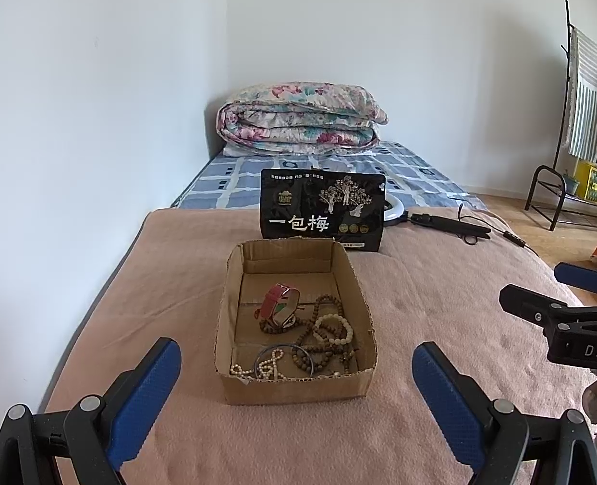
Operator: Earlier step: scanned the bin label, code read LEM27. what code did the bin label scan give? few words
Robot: LEM27
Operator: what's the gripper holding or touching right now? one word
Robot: Nothing
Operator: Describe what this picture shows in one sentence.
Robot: A cardboard box holding beaded jewelry and a red band sits on a bed with a pinkish-tan cover, with a black package and a folded floral quilt behind it and black and blue gripper fingers in the foreground.
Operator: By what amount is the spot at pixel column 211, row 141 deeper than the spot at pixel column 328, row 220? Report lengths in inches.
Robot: The gap is 28.0 inches.
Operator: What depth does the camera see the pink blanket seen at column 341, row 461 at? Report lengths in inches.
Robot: Maybe 9.3 inches.
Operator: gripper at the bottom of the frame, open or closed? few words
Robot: Open, fingers apart
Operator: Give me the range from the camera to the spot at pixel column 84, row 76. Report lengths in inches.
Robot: It's roughly 13.5 inches from the lens.
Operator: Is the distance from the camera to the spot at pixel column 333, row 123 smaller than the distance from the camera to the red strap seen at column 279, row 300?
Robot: no
